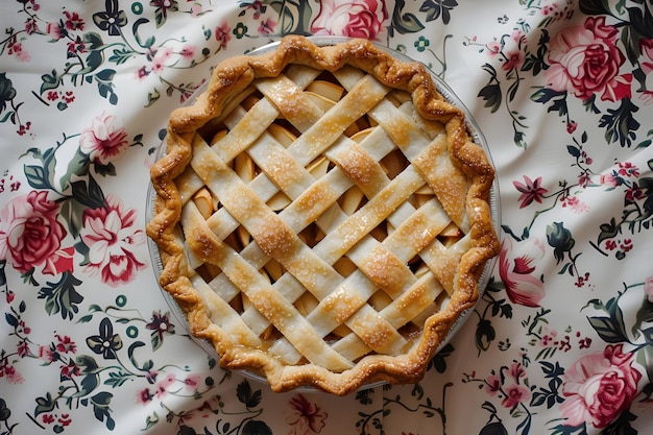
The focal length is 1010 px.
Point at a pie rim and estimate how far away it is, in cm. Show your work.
Position in the image: (172, 212)
Edges: (241, 58), (404, 381)
Apparent span = √((404 - 241)² + (381 - 58)²) = 362 px
Physical span ≈ 25.1 cm
Depth = focal length · physical span / apparent span = 1010 · 25.1 / 362 = 70.0 cm
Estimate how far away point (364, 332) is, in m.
0.70
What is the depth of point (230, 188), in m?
0.70
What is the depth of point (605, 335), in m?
0.78
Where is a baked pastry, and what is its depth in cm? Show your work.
Position in the image: (322, 214)
Edges: (279, 45), (369, 380)
Apparent span = √((369 - 279)² + (380 - 45)²) = 347 px
Physical span ≈ 24.2 cm
Depth = focal length · physical span / apparent span = 1010 · 24.2 / 347 = 70.4 cm
